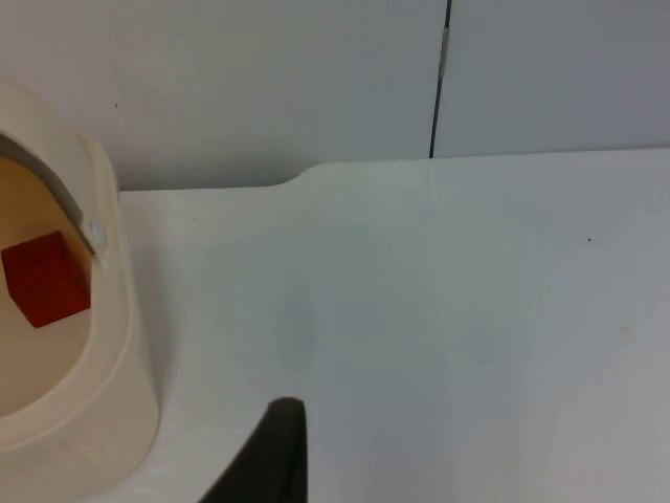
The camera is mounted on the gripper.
Would you say the table at pixel (439, 313) lies more than 0.9 meters from where the camera is?
A. No
B. Yes

A

Say how far the table at pixel (439, 313) is from point (60, 69).
A. 0.380 meters
B. 0.610 meters

A

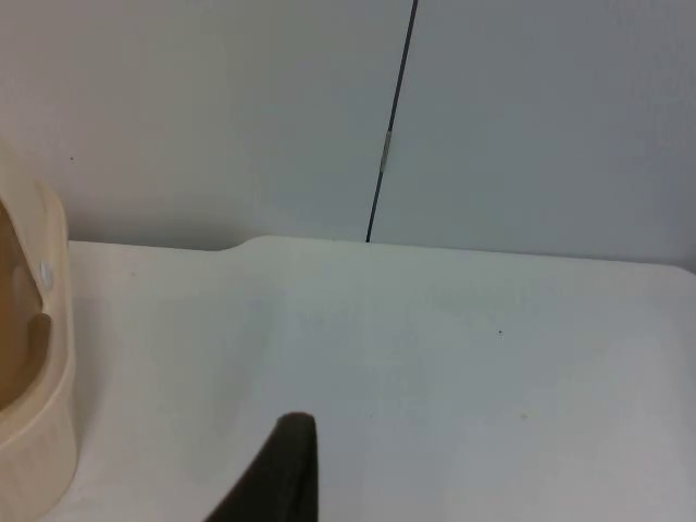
Would you say point (692, 100) lies more than 0.9 meters from where the camera is?
A. No
B. Yes

A

Say how far the grey partition wall at pixel (523, 129) is from point (692, 100).
A. 0.145 meters
B. 0.086 meters
C. 0.051 meters
D. 0.030 meters

A

